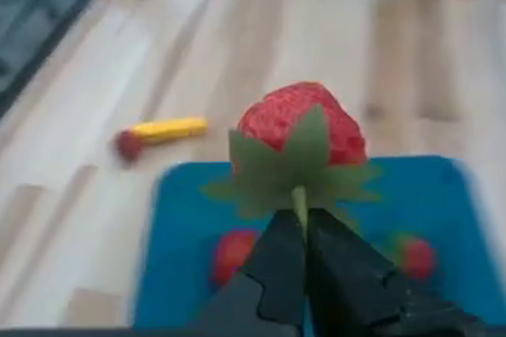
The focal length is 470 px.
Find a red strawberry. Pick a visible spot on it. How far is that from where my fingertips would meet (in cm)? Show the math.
Where the fingertips would meet: pixel (301, 225), depth ≈ 10.9 cm
Red strawberry: pixel (236, 243), depth ≈ 28.9 cm
Ahead = object depth − fingertip depth = 28.9 − 10.9 = 18.0 cm
Right of the fingertips ≈ -2.3 cm
Down from the fingertips ≈ 4.1 cm
Distance = √(ahead² + right² + down²) = √(18.0² + (-2.3)² + 4.1²) = 18.6 cm
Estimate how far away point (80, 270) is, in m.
0.322
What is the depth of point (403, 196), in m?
0.290
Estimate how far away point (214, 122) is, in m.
0.405
